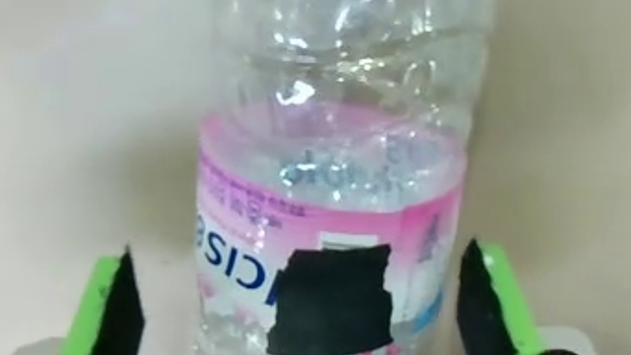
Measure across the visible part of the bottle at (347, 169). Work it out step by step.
Real size ≈ 4.8 cm
Edges: (200, 156), (461, 180)
Size in the image = sqrt((461 - 200)^2 + (180 - 156)^2) = 262 px
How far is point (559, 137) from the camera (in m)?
0.15
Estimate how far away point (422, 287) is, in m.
0.12
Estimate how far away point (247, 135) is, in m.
0.12
